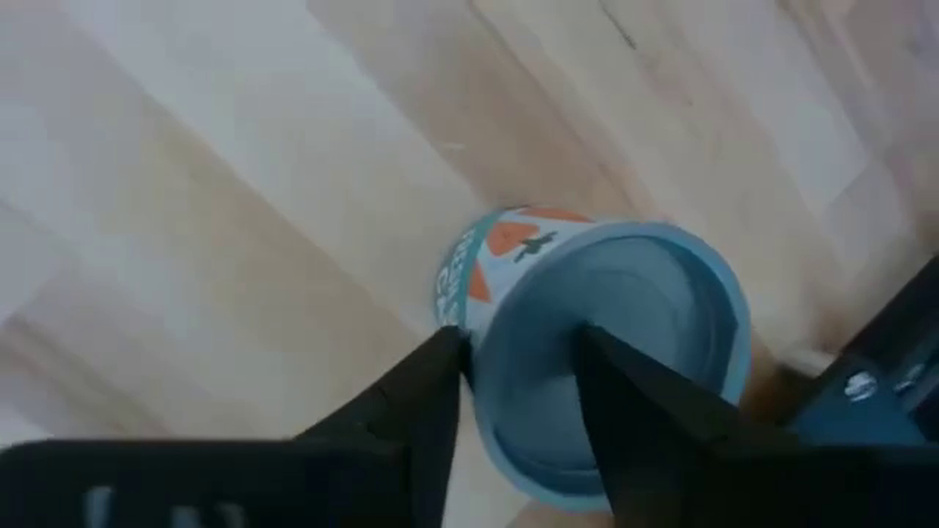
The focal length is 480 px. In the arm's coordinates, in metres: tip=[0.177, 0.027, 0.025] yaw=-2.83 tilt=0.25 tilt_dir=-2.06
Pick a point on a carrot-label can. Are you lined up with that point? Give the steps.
Carrot-label can: at (634, 301)
Spot straight below the gripper: (521, 347)
Gap right in the picture ~ 0.023 m
Gap up in the picture ~ 0.012 m
Picture right, in the arm's axes = (cos(yaw), sin(yaw)) = (cos(-2.83), sin(-2.83)) = (-0.952, -0.307)
Picture up, in the arm's axes = (-sin(yaw), cos(yaw)) = (0.307, -0.952)
Move = gap right * picture right + gap up * picture up = 0.023 * (-0.952, -0.307) + 0.012 * (0.307, -0.952) = (-0.018, -0.018) m
New position = tip + move = (0.177, 0.027) + (-0.018, -0.018) = (0.159, 0.009) m
Distance to move = sqrt((-0.018)**2 + (-0.018)**2) = 0.025 m
Lined up (within 0.02 m)? 0.025 >= 0.02, so no
